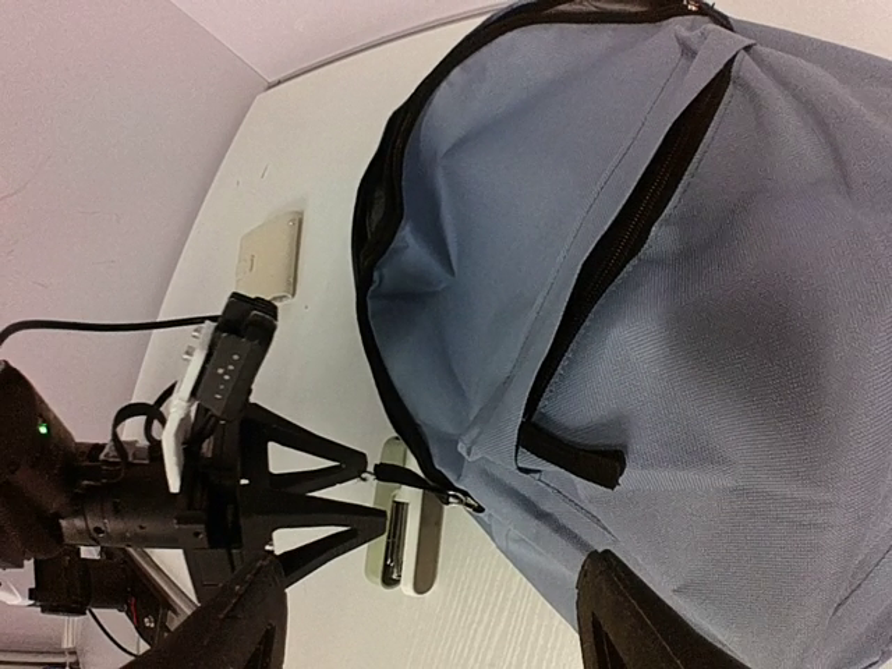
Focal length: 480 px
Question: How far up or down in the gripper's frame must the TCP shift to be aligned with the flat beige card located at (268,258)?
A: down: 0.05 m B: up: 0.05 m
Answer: A: down: 0.05 m

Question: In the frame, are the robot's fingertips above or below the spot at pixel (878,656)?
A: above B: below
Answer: A: above

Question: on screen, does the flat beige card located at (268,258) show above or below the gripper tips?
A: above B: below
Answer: A: above

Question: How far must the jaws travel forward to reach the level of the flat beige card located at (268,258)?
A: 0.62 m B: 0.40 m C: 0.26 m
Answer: B: 0.40 m

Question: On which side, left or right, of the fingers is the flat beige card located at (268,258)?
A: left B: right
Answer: A: left

